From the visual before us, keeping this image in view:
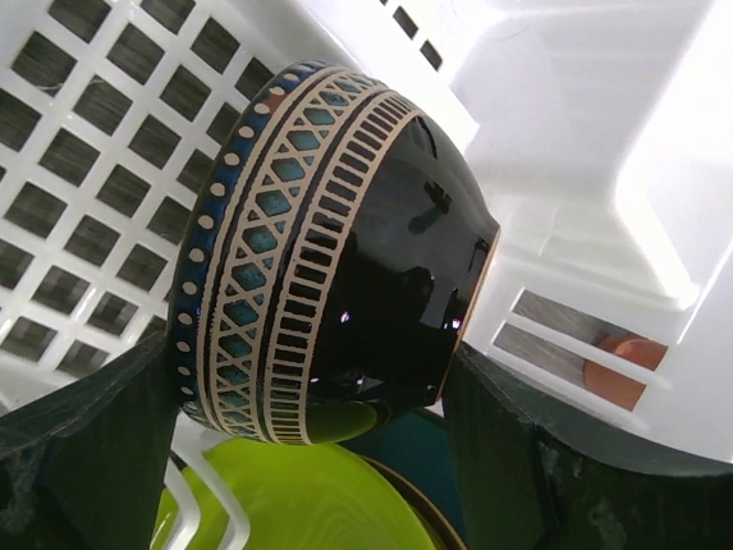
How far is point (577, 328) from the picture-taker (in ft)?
0.958

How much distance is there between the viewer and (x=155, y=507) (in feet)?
0.396

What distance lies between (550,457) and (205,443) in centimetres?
17.6

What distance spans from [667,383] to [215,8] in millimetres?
241

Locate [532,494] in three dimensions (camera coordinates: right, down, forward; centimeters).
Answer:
(2.5, 3.4, 8.7)

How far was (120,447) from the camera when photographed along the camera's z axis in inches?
3.85

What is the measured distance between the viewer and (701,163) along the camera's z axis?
0.258 m

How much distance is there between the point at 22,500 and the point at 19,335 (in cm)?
13.2

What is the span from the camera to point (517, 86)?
0.243 m

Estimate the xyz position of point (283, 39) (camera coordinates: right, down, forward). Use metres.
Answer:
(-0.030, -0.084, 0.197)

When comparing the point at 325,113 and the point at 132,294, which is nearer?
the point at 325,113

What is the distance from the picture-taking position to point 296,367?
4.61 inches

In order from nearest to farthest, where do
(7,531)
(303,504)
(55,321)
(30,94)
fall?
(7,531)
(30,94)
(55,321)
(303,504)

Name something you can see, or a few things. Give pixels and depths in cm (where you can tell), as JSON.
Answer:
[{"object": "green plate", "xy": [314, 514], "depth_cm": 20.8}, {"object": "patterned band", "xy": [339, 244]}]

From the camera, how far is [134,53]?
6.80 inches

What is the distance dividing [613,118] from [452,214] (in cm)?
11.9

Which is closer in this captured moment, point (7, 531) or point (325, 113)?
point (7, 531)

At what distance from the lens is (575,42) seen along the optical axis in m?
0.236
